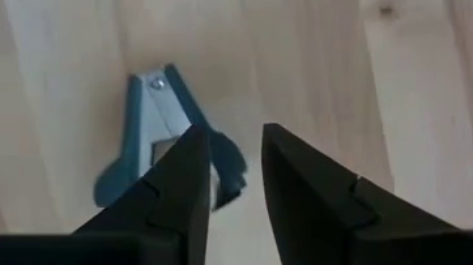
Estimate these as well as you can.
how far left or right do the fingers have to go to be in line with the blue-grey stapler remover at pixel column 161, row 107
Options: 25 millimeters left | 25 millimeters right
25 millimeters left

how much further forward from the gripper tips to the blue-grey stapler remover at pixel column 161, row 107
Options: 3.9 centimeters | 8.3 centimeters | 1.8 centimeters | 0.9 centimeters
3.9 centimeters

